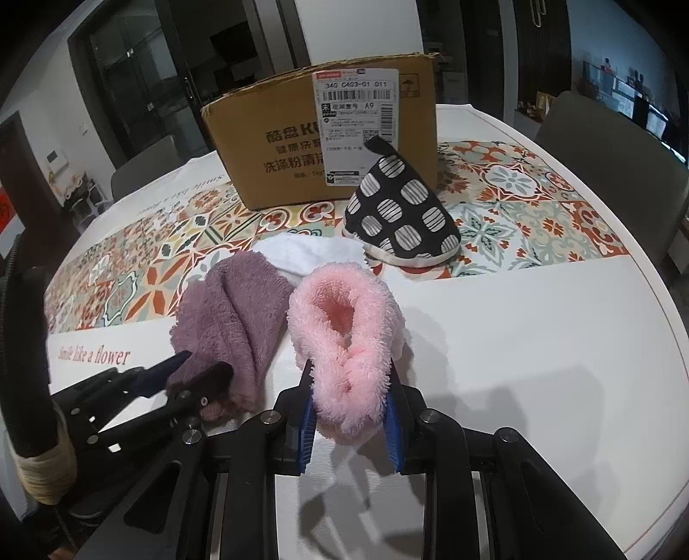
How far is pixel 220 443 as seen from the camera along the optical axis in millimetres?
67

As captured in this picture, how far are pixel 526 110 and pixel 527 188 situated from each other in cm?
227.0

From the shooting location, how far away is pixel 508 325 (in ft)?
0.515

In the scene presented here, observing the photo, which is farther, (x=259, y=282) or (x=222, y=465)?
(x=259, y=282)

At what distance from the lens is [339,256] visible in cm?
19.6

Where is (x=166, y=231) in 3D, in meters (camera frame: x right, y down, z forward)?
(-0.289, -0.103, 0.340)

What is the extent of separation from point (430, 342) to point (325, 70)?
0.228 metres

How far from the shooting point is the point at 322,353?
100mm

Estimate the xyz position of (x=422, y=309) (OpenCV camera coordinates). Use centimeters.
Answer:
(5.1, 0.8, 17.8)

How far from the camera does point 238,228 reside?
11.30 inches

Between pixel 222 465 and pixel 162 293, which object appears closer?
pixel 222 465

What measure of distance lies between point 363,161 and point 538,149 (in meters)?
0.332

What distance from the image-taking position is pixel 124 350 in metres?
0.206

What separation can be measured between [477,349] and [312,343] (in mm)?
109

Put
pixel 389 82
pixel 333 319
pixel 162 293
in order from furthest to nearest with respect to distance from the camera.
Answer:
pixel 162 293 → pixel 389 82 → pixel 333 319

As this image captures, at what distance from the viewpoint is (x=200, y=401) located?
123 mm

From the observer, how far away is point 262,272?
0.586ft

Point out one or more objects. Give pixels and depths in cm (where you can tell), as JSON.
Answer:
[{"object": "fluffy pink cloth", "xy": [344, 327]}, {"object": "purple cloth", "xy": [232, 314], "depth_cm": 17.8}]
